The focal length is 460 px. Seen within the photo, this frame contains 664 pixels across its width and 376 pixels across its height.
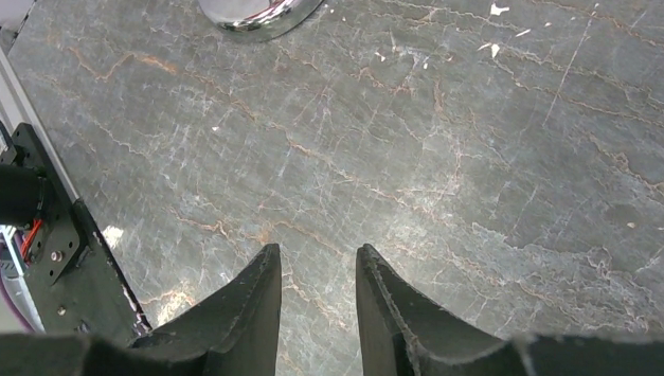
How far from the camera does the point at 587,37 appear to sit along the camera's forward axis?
0.825ft

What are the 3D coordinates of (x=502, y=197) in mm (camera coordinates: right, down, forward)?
(96, 6, 259)

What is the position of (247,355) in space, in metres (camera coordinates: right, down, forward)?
(-0.015, 0.030, 0.080)

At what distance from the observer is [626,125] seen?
9.29 inches

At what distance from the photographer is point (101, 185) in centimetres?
44.4

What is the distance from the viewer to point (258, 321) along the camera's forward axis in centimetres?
9.3

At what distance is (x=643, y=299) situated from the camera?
22.1cm

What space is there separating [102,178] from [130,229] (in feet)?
0.233

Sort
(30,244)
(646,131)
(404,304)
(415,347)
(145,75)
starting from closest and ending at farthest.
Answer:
1. (415,347)
2. (404,304)
3. (646,131)
4. (145,75)
5. (30,244)

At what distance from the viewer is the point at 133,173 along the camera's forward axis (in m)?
0.421

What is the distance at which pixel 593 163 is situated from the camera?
24.0 cm

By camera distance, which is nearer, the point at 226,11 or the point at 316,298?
the point at 316,298

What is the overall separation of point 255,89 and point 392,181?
0.463ft

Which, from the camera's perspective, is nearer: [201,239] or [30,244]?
[201,239]

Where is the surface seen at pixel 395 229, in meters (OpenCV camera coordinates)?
(0.040, 0.026, 0.288)

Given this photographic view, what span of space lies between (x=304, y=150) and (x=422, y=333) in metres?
0.261

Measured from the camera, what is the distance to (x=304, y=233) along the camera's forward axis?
1.050 feet

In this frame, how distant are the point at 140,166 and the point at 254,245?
15.5 cm

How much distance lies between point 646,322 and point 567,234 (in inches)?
2.10

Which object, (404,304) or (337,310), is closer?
(404,304)

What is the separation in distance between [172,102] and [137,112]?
4.7 centimetres

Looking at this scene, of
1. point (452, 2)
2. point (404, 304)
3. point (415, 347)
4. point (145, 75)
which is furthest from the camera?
point (145, 75)

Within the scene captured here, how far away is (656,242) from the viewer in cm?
22.2
